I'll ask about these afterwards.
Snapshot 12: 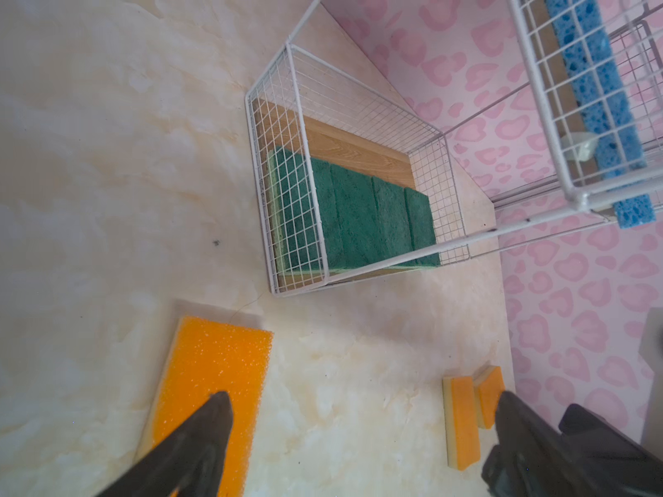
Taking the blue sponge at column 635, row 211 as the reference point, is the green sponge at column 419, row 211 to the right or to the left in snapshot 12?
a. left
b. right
a. left
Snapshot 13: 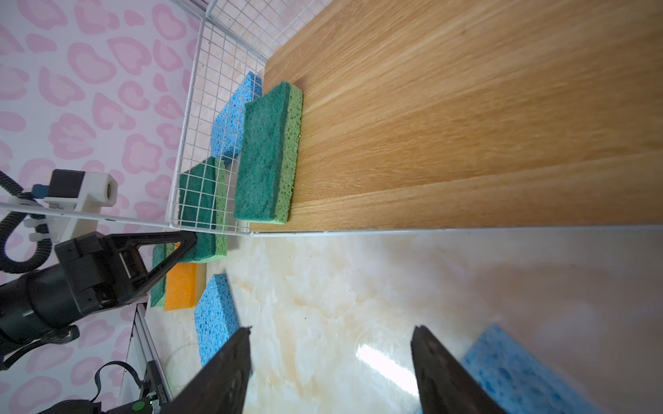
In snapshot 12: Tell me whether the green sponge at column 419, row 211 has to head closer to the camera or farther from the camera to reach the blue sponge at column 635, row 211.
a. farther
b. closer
b. closer
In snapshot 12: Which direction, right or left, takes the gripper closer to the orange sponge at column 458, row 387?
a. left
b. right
b. right
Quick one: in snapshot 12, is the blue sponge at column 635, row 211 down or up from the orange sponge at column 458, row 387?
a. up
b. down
a. up
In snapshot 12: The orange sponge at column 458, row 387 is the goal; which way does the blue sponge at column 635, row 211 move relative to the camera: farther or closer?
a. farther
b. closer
a. farther
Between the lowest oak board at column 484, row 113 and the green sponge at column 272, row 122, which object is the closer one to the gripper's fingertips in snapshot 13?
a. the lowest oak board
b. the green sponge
a. the lowest oak board
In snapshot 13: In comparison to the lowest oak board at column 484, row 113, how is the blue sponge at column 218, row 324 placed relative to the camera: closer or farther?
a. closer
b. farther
b. farther
